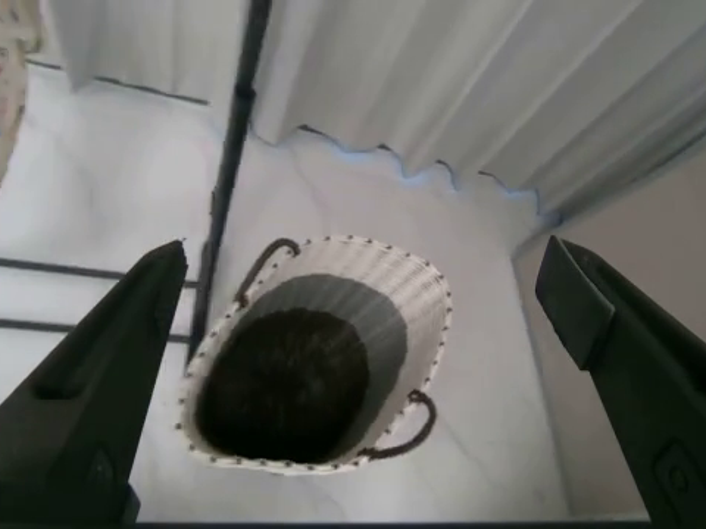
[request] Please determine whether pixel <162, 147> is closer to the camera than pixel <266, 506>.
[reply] No
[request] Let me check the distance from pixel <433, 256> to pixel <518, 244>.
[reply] 0.33 meters
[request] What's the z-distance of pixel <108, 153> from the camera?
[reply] 1.20 meters
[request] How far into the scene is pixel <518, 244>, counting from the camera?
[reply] 1.58 meters
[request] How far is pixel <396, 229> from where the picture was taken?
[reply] 1.43 meters
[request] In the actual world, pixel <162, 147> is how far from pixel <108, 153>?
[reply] 0.14 meters
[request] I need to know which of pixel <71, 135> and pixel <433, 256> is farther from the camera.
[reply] Pixel <433, 256>
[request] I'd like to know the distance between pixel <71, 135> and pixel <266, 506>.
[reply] 1.03 meters
